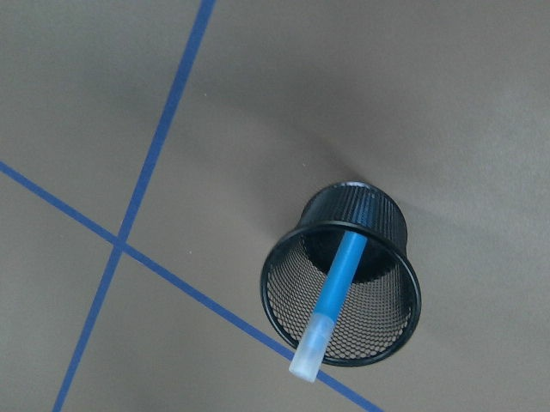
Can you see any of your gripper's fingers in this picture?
No, none are visible

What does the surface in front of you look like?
Plain greyish-brown with crossing blue lines

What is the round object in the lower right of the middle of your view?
A black mesh pen holder

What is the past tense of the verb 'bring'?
Brought

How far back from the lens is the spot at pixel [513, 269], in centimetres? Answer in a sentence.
That's 29.3 centimetres.

